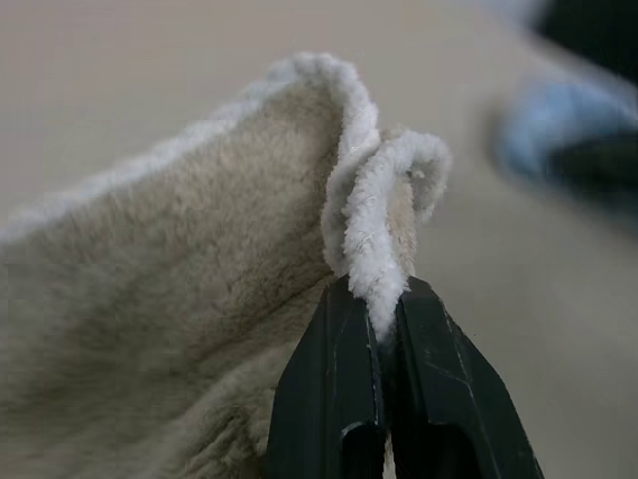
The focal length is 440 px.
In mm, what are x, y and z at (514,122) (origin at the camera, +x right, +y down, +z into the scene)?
(161, -96, 360)

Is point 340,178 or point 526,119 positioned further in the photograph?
point 526,119

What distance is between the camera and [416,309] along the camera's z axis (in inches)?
2.89

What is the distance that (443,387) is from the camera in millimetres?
63

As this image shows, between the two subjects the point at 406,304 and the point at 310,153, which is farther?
the point at 310,153

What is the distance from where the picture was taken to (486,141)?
376 mm

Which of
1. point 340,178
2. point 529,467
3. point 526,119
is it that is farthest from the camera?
point 526,119

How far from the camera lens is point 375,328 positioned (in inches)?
2.92

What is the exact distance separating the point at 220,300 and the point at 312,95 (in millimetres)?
56

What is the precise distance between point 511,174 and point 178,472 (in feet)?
1.126

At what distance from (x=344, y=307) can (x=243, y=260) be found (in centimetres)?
4.1

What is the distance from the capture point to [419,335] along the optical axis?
0.069 m

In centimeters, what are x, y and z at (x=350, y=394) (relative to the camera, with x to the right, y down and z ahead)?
(0.4, 2.2, 6.1)

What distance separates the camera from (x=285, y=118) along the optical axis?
11.3 cm

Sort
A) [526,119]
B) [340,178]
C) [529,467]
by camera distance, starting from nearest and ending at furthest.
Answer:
[529,467] → [340,178] → [526,119]

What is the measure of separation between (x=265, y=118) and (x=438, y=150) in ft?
0.145

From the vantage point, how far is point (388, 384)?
73 millimetres

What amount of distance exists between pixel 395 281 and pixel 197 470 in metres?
0.046

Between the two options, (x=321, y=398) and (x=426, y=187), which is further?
(x=426, y=187)

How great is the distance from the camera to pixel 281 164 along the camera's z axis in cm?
11.0

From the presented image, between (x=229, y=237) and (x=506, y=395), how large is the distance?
0.070 meters

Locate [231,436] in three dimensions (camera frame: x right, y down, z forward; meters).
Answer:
(-0.015, 0.033, 0.074)

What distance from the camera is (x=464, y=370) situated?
0.065 meters
